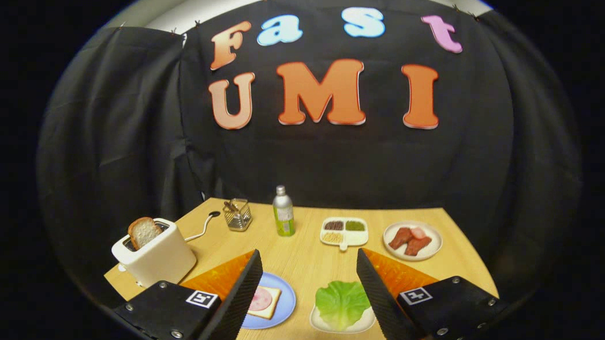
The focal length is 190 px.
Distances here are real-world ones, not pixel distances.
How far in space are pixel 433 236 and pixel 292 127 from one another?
76.8cm

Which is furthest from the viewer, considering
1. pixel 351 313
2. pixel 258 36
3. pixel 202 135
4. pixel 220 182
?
pixel 220 182

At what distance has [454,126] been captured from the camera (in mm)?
611

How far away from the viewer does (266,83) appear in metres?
0.796

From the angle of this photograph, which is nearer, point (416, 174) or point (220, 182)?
point (416, 174)

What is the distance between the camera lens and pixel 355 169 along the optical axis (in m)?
0.810

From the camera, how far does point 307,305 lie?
13.00 inches

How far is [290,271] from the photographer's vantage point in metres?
0.462

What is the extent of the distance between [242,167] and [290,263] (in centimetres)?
68.8

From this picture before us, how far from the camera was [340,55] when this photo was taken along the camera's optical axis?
25.61 inches

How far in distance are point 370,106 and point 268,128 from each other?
18.82 inches

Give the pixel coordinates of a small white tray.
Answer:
(322, 324)

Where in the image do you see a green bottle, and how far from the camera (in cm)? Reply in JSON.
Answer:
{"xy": [284, 212], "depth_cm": 59.2}

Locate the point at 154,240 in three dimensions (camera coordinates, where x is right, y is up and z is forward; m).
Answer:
(-0.359, -0.188, 0.319)

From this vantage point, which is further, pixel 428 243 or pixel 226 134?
pixel 226 134

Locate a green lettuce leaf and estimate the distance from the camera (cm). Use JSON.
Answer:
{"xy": [342, 303], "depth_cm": 30.9}

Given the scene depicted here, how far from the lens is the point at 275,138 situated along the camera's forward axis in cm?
88.4

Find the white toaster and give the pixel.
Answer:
(157,253)

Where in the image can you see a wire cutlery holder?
(238,214)

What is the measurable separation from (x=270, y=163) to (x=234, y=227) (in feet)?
1.365

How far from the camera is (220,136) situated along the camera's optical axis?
3.312 feet

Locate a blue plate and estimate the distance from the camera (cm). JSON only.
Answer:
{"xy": [285, 305], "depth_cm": 32.0}

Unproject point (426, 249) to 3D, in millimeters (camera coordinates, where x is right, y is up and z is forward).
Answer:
(388, -285, 448)
